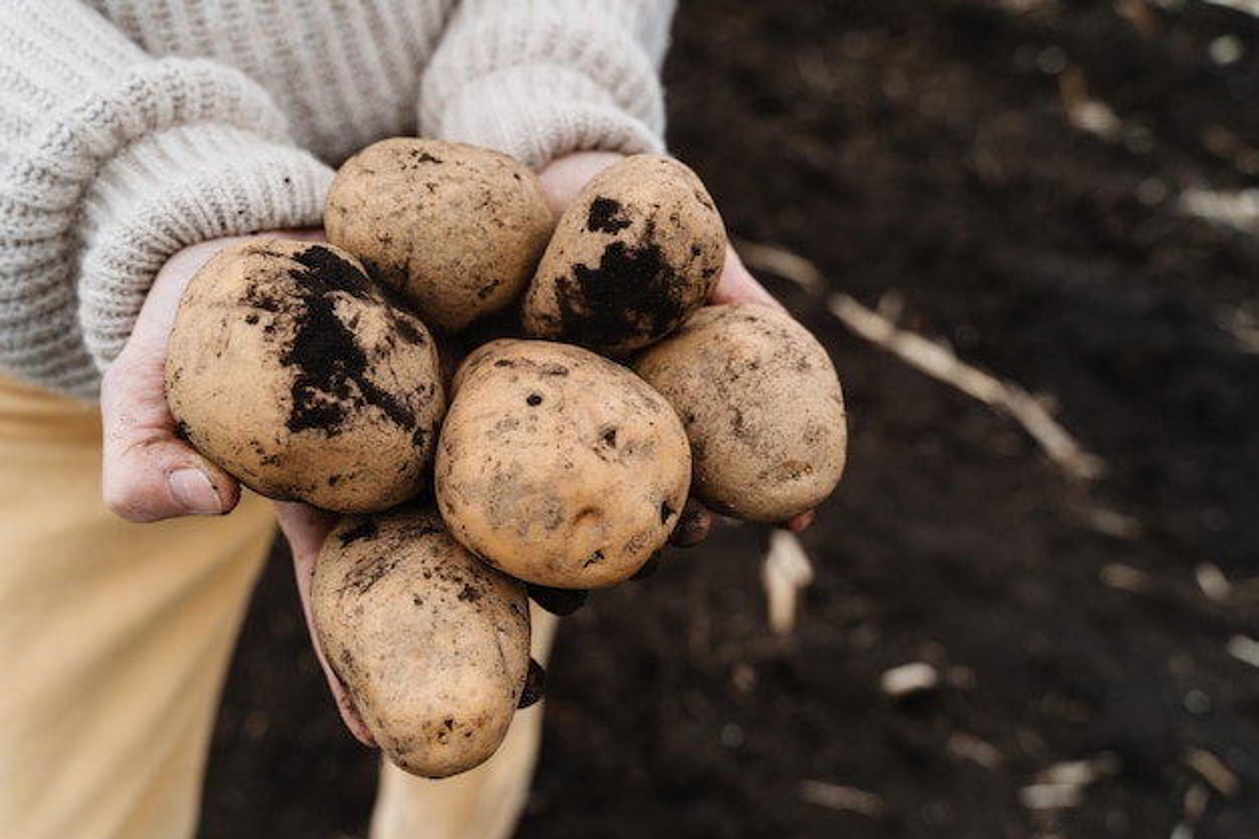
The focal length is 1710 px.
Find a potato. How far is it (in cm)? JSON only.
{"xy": [304, 377], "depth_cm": 49.1}
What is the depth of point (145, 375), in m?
0.510
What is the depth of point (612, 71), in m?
0.634
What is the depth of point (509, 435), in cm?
49.5
